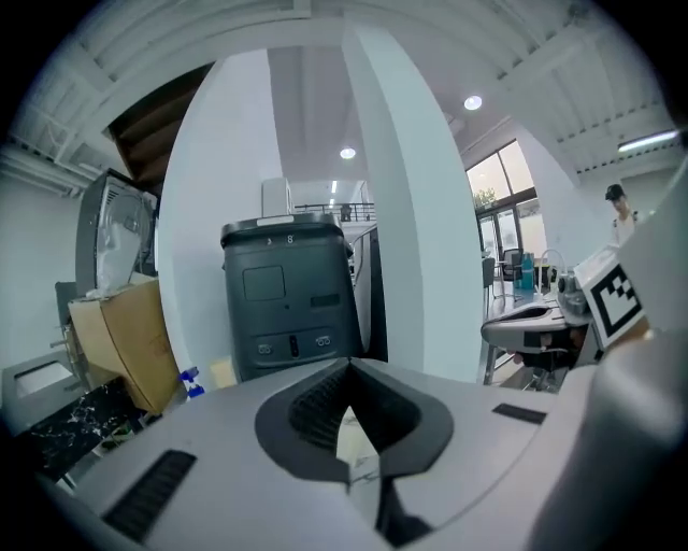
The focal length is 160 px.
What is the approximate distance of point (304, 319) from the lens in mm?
600

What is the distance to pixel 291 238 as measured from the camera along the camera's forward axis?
592 mm

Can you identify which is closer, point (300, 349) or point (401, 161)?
point (401, 161)

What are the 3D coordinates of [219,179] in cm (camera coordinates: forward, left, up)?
(72.9, 74.7, 57.5)

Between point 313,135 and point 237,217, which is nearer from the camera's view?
point 237,217

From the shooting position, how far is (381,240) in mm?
531

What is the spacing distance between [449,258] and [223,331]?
0.987m

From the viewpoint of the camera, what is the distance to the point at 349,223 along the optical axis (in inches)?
191.28

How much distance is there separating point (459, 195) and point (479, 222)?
6447 mm

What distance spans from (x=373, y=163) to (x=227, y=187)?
93.4 cm

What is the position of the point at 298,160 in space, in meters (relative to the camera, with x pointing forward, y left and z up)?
(3.915, 1.361, 3.263)

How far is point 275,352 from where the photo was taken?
1.892ft

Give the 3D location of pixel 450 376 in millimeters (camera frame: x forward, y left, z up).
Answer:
(354, -281, -269)

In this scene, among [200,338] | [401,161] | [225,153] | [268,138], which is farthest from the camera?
[268,138]

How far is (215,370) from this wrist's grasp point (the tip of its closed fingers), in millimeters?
309

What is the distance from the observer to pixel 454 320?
35.0cm

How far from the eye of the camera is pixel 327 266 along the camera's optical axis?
0.630 meters

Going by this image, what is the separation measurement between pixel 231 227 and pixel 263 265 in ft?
0.599

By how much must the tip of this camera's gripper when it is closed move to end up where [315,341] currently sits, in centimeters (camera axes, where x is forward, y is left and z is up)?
(49.7, 13.0, -20.3)

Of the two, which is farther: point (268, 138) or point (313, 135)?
point (313, 135)

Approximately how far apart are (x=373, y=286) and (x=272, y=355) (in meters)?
0.591

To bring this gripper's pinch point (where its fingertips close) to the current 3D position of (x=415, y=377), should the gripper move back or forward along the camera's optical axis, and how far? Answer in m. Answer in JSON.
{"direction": "back", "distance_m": 0.036}

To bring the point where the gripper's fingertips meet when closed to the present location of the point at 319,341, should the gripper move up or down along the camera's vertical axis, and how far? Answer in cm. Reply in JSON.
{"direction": "down", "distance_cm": 20.4}

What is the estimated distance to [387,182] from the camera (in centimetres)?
41.9

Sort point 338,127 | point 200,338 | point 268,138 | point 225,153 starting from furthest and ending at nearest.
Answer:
point 338,127 → point 268,138 → point 225,153 → point 200,338

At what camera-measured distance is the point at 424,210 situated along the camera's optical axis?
330 millimetres

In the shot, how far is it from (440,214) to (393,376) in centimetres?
38.0
